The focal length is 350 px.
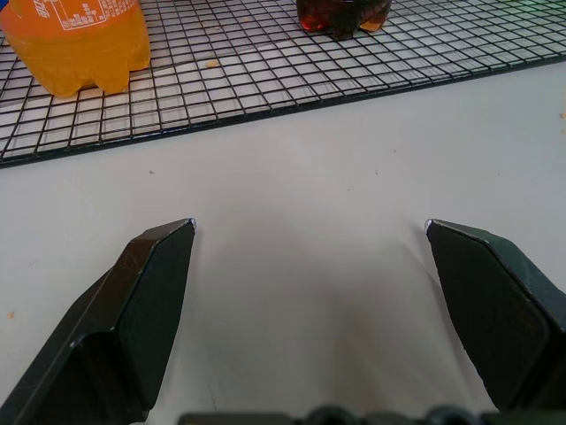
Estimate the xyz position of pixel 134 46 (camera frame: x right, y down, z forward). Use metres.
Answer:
(-0.073, -0.082, 0.169)

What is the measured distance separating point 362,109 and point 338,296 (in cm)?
10.8

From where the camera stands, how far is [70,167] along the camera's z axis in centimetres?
14.8

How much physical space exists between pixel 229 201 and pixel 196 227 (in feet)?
0.055

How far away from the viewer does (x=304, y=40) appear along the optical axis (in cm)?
23.0

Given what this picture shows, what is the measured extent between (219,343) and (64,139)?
0.122 metres

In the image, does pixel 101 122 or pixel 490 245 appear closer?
pixel 490 245

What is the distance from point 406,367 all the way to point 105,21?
0.589 feet

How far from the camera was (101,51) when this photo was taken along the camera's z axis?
0.159 meters

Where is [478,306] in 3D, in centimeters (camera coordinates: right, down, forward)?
(4.3, 2.0, 7.6)

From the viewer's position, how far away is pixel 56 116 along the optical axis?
0.549 feet

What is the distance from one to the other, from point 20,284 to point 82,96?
0.355ft

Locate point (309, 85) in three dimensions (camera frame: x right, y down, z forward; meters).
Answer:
(0.014, -0.069, 0.187)

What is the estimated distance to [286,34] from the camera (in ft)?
0.776

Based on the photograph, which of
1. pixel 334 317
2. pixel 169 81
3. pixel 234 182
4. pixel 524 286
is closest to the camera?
pixel 524 286

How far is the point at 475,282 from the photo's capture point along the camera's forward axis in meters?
0.078

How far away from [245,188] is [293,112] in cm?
5.8

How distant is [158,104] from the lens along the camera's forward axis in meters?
0.174

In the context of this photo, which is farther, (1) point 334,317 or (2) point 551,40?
(2) point 551,40

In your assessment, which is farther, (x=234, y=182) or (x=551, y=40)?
(x=551, y=40)

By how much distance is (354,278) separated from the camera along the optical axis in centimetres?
10.8

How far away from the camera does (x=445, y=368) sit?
0.089m

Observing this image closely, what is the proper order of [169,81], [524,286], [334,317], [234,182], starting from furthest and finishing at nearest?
[169,81] > [234,182] > [334,317] > [524,286]
